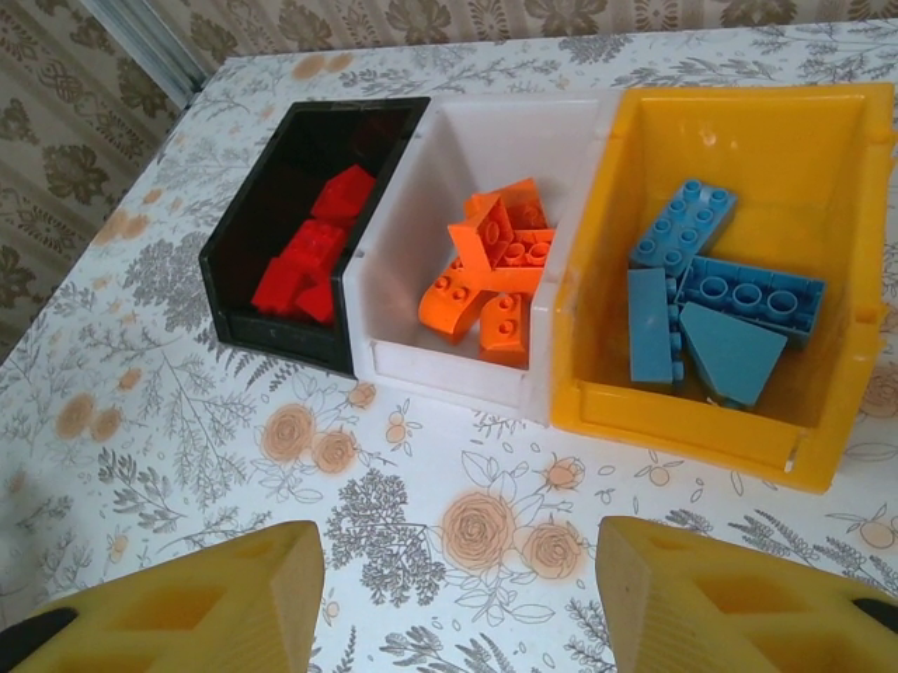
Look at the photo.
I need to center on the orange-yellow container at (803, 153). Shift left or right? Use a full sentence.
Relative to my fingers, the orange-yellow container at (803, 153) is on my right.
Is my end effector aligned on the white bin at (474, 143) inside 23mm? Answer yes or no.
no
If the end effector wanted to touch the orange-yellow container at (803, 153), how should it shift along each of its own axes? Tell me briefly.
You'd move 176mm right, 40mm up and 213mm forward.
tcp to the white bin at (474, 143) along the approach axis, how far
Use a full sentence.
The white bin at (474, 143) lies ahead of the gripper tips, along the gripper axis, by 301mm.
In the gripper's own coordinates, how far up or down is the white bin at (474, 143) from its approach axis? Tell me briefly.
It's 35mm up in the gripper's frame.
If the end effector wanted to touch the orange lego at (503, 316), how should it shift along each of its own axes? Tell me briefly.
It's 29mm right, 50mm down and 217mm forward in the gripper's frame.
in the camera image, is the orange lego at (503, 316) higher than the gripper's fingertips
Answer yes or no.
Yes.
